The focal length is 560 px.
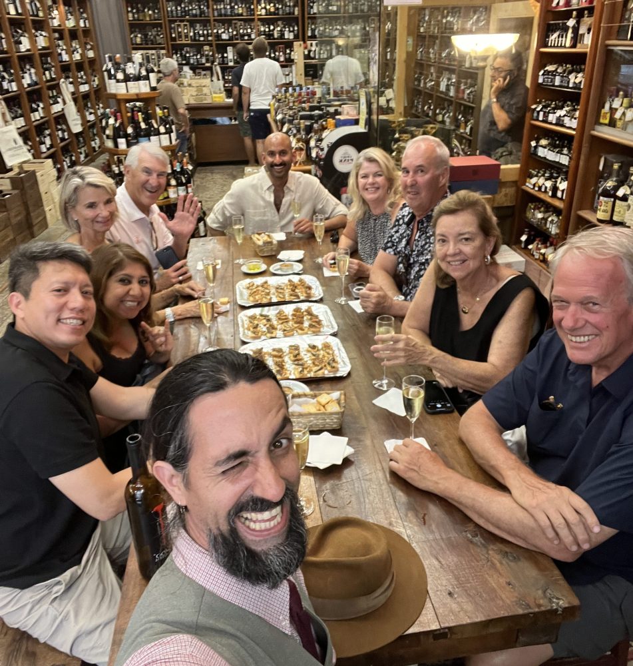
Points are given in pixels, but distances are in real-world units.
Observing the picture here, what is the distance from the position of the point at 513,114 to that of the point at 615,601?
15.1ft

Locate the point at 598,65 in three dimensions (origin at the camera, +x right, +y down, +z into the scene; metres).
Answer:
(1.98, -1.88, 3.90)

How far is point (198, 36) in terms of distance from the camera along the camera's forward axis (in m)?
10.1

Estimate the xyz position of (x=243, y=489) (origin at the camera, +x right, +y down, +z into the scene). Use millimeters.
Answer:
(-116, 248, 882)

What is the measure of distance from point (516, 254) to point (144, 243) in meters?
3.02

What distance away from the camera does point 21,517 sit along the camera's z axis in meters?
1.49

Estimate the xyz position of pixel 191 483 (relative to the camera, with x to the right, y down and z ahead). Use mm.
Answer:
(-203, 244, 900)

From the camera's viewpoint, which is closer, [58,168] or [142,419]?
[142,419]

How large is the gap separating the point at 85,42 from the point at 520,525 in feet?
37.8

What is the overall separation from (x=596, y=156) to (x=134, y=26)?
9.07 meters

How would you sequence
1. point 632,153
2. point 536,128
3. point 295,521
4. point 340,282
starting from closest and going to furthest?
point 295,521 → point 340,282 → point 632,153 → point 536,128

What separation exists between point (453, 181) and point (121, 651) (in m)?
3.95

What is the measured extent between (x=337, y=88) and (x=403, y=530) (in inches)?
219

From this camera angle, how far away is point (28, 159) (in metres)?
6.47

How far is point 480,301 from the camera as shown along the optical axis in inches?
86.1

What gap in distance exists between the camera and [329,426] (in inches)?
67.2

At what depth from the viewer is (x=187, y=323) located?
8.47 ft

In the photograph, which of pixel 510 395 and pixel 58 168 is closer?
pixel 510 395

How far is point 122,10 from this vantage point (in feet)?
32.6

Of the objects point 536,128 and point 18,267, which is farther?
point 536,128

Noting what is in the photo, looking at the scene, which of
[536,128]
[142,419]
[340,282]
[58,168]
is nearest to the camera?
[142,419]

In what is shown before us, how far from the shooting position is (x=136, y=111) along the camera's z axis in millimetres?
4871

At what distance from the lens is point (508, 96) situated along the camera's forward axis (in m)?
5.08
